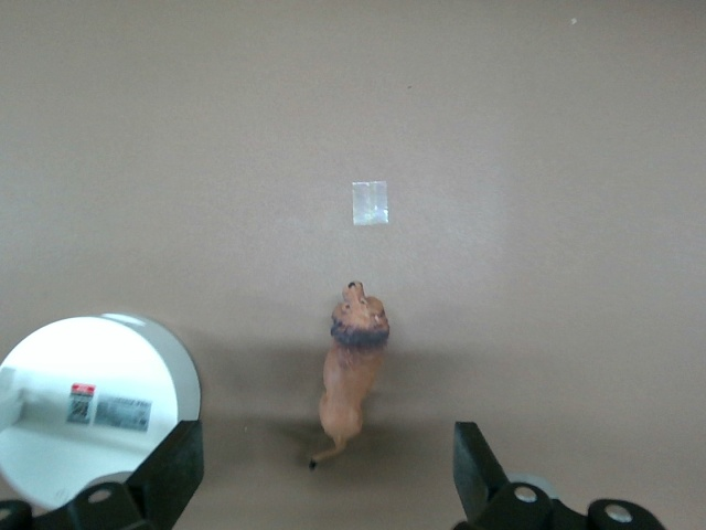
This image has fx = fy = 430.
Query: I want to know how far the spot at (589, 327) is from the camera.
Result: 0.291 metres
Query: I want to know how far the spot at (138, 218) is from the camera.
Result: 0.298 metres
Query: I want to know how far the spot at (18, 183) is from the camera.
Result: 0.300 metres
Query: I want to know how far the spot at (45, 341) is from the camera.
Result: 0.262 metres
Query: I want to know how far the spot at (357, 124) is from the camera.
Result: 0.298 metres
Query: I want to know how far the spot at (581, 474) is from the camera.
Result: 0.287 metres
